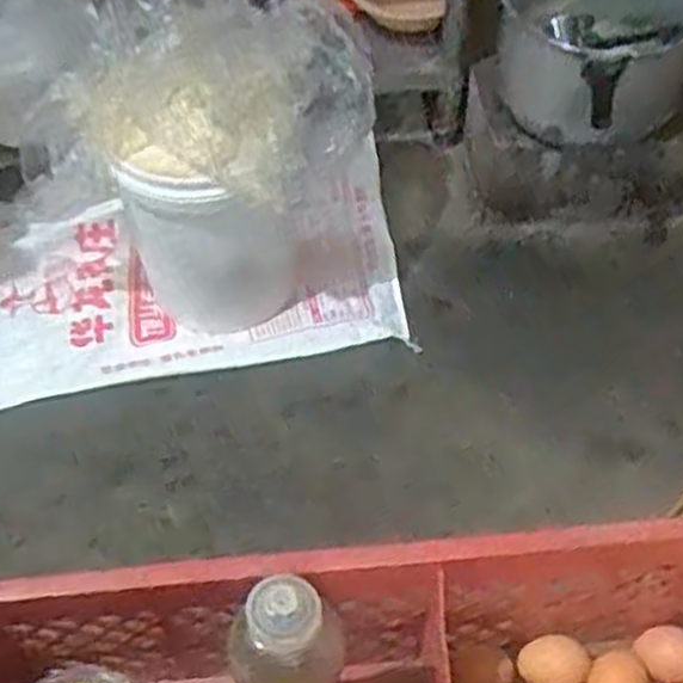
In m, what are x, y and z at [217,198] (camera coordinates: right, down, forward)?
(-0.184, -0.208, 1.394)

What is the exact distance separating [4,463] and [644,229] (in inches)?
47.98

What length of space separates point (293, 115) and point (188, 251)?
27.9cm

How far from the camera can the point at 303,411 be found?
5.077 ft

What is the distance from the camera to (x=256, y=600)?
0.48 metres

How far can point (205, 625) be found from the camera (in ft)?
1.96

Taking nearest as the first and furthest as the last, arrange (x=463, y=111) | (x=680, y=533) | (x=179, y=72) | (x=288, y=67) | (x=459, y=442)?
(x=680, y=533), (x=179, y=72), (x=288, y=67), (x=459, y=442), (x=463, y=111)

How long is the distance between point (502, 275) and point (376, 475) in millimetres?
429

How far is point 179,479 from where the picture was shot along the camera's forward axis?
150.5 centimetres

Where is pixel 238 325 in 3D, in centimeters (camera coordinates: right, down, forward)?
(-18.7, -2.7, 167.6)

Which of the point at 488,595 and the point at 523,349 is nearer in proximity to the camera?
the point at 488,595

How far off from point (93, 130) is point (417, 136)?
778mm

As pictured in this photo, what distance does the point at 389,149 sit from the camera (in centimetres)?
196.7

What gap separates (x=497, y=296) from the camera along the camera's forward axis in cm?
165.6

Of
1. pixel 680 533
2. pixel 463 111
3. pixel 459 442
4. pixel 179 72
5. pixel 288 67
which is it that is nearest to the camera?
pixel 680 533

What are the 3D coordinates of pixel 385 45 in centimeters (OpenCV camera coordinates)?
(8.0, -54.2, 178.4)

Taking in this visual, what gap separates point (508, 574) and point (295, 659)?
0.16m

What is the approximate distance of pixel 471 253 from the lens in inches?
67.04

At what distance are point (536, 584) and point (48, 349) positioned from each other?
1.20m

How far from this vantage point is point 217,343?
5.241 feet

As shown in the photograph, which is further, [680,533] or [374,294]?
[374,294]

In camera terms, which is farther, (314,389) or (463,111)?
(463,111)

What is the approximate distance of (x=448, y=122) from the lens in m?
2.00
